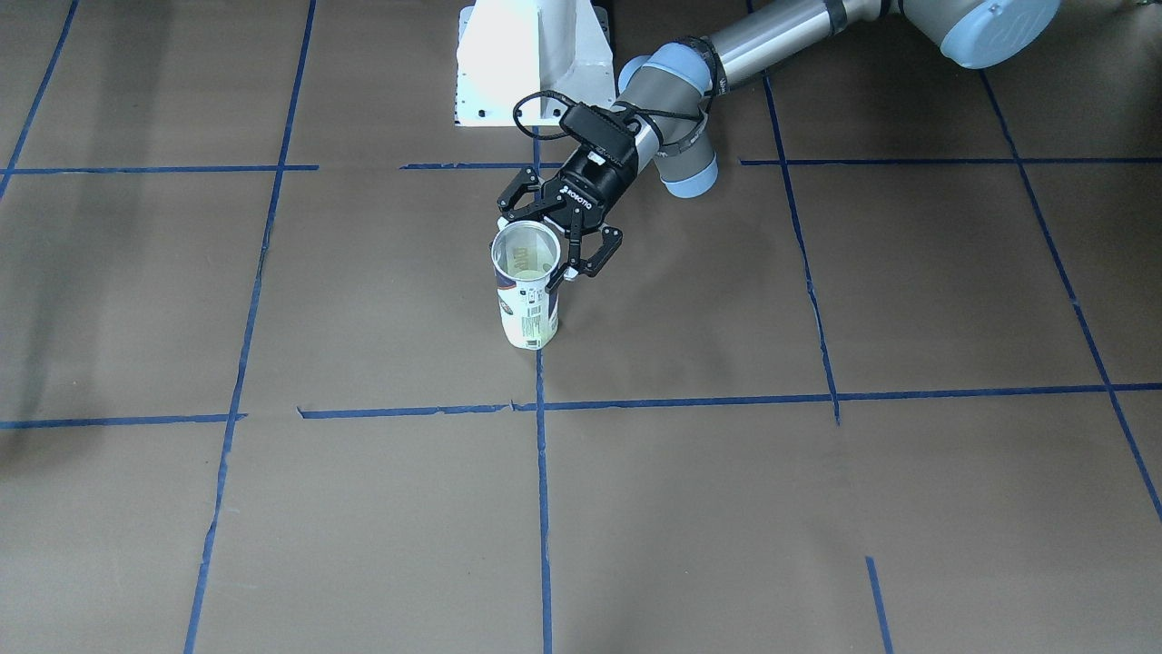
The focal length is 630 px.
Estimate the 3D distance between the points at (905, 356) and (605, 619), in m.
0.546
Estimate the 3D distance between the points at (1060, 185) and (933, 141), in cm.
21.0
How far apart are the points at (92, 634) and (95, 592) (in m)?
0.045
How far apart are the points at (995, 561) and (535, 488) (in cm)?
57.9
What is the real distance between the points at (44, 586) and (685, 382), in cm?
80.6
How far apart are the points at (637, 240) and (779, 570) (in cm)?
49.3
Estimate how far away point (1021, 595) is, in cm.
76.0
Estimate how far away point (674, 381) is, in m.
0.853
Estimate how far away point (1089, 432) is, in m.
0.850
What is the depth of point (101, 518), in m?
0.753
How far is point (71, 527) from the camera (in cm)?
74.9
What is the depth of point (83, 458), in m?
0.780
